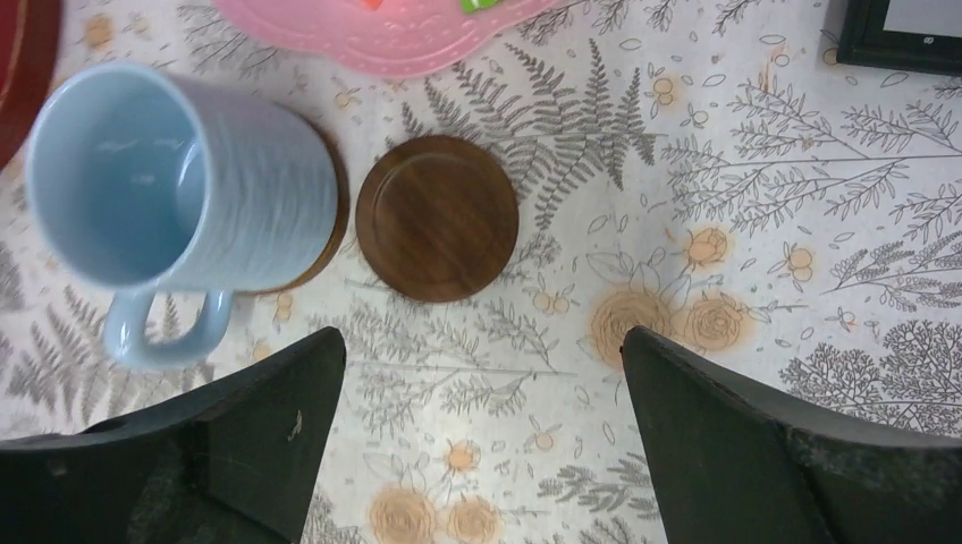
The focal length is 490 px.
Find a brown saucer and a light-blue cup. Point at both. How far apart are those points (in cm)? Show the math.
Brown saucer: pixel (436, 220), depth ≈ 26.4 cm
Light-blue cup: pixel (182, 186), depth ≈ 26.9 cm
Difference across the image ≈ 14.2 cm
Depth difference = 26.9 - 26.4 = 0.5 cm
Distance = sqrt(difference across the image^2 + depth difference^2) = sqrt(14.2^2 + 0.5^2) = 14.2 cm
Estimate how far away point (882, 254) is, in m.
0.234
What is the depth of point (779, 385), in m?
0.246
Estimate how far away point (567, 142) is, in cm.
25.5
